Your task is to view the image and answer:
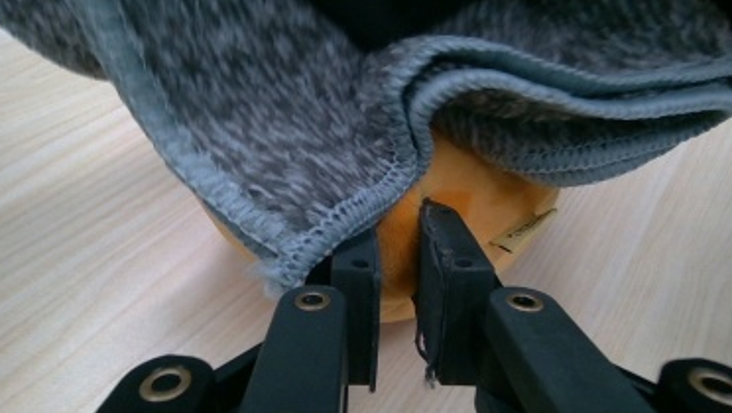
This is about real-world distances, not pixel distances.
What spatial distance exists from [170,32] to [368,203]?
0.053m

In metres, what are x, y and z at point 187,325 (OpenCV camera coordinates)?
(-0.067, 0.045, 0.158)

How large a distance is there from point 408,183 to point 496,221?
3.0cm

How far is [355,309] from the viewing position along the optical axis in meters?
0.075

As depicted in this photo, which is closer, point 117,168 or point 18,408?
point 18,408

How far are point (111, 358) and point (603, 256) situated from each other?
0.677 feet

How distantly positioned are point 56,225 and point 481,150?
0.602 ft

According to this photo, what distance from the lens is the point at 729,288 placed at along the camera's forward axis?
0.622ft

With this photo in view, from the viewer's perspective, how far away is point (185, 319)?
0.160 meters

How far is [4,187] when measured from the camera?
0.195m

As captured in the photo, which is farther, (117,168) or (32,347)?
(117,168)

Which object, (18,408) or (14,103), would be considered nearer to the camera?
(18,408)

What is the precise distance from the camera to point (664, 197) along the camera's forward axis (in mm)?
226

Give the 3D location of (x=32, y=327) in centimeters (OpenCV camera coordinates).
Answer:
(-12.3, 4.5, 15.2)

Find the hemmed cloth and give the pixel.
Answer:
(333, 97)

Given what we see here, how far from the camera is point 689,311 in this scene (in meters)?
0.180

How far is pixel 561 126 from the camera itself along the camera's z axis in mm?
110

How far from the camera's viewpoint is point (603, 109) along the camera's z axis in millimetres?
98
